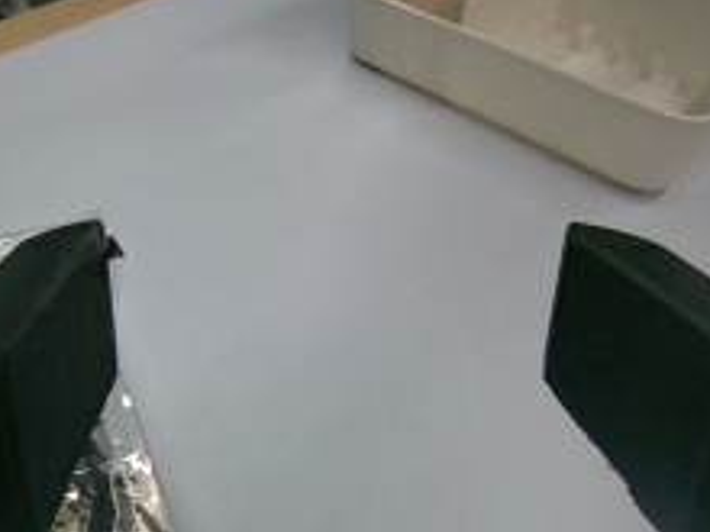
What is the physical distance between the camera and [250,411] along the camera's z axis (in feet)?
0.840

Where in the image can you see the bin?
[608, 69]

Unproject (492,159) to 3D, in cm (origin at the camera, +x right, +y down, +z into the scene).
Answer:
(7.4, -5.8, 39.4)

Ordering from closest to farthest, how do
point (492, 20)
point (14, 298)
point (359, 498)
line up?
1. point (14, 298)
2. point (359, 498)
3. point (492, 20)

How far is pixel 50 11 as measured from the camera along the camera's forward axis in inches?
19.49

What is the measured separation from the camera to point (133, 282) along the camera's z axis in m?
0.294

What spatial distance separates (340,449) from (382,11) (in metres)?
0.268

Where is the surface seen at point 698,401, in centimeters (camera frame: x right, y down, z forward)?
(3.8, 1.5, 8.1)

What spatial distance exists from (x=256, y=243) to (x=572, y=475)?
0.540 feet

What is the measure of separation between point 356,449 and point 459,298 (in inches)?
3.69

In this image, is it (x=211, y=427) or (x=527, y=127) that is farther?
(x=527, y=127)

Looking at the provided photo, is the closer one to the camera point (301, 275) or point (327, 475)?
point (327, 475)

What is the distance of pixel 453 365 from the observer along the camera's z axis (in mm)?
285

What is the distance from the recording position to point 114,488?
21.1 centimetres

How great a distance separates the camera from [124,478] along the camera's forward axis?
21.5cm

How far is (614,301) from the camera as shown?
0.311 feet

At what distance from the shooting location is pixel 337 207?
13.74 inches

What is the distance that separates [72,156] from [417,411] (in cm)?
22.0
